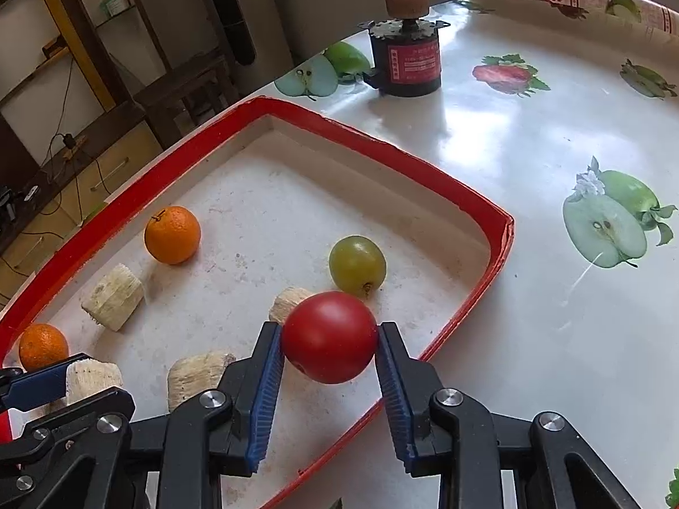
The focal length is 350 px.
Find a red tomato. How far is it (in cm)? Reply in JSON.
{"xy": [329, 337], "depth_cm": 10.6}
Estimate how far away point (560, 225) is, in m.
0.167
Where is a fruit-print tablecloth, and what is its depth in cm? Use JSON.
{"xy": [602, 249], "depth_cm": 15.1}
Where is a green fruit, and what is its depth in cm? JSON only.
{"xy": [356, 264], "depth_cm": 15.2}
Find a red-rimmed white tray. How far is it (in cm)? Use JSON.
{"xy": [436, 186], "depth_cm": 17.1}
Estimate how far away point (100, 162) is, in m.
1.344
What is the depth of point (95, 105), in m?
1.529
